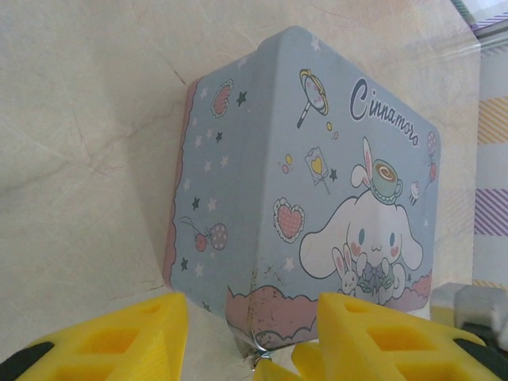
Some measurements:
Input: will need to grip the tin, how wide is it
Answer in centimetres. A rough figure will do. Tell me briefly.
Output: About 12 centimeters, judging by the image.
